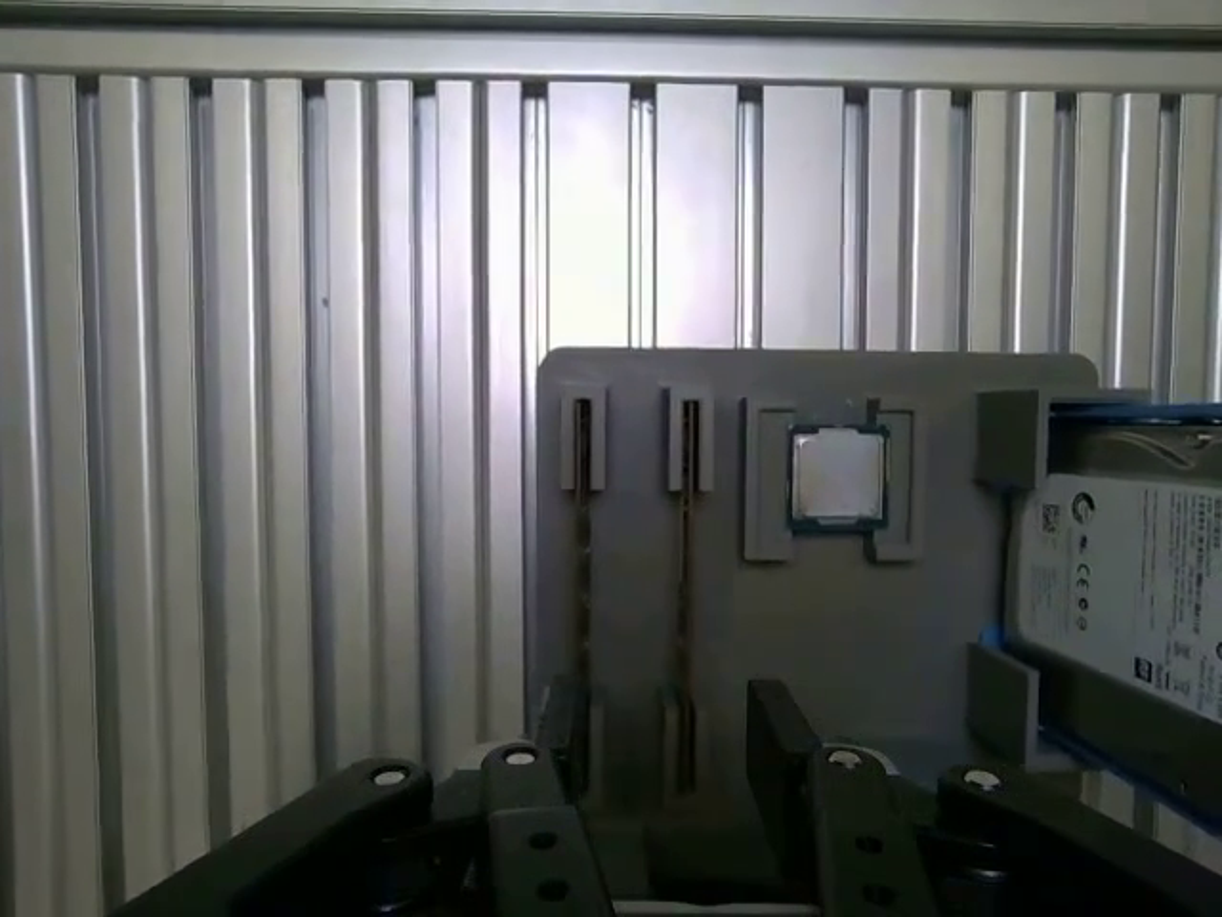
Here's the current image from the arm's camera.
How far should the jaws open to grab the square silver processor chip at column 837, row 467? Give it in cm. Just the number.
3.3
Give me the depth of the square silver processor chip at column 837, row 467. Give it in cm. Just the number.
26.1
